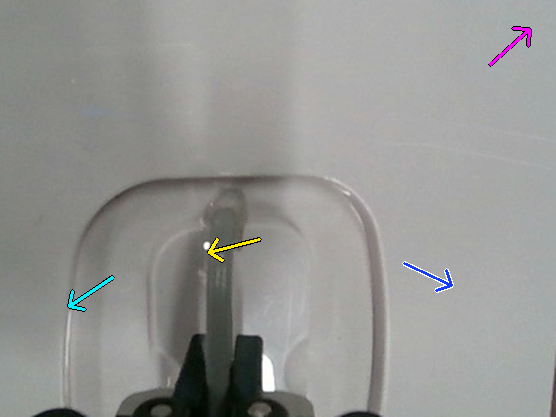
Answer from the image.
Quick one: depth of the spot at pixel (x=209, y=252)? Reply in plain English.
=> I'd say 15.8cm.
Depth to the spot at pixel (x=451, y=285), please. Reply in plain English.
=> The camera is 19.0cm from the spot at pixel (x=451, y=285).
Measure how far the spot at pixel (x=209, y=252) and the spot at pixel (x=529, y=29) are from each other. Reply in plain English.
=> 12.3cm or so.
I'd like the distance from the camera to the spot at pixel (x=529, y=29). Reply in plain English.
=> Somewhere near 18.0cm.
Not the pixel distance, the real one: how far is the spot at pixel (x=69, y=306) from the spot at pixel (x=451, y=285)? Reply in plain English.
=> Approximately 12.0cm.
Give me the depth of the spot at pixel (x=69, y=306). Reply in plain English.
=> 16.0cm, roughly.
